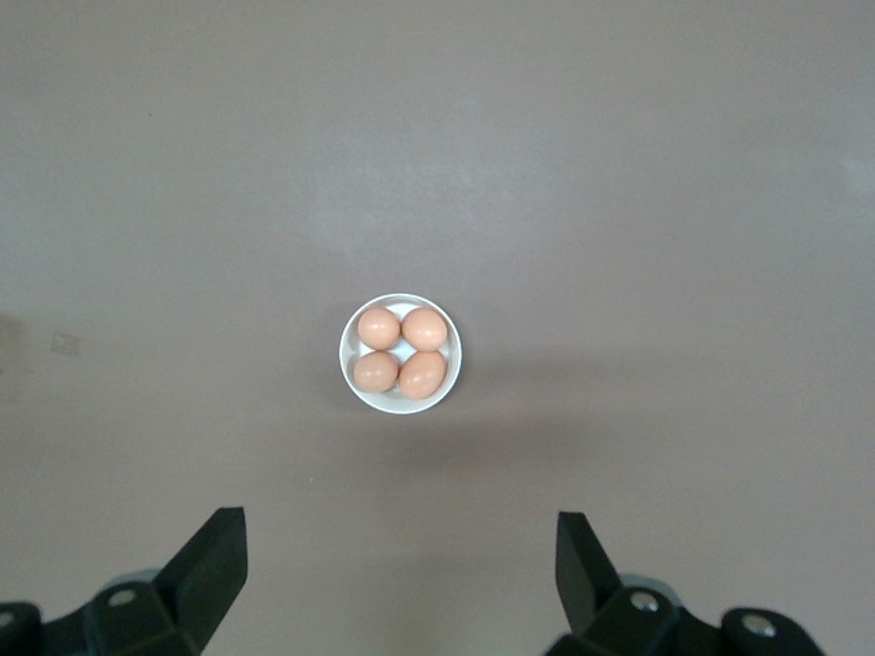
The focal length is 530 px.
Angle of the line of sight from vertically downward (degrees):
7
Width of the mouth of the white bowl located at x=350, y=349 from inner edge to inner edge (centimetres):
11.2
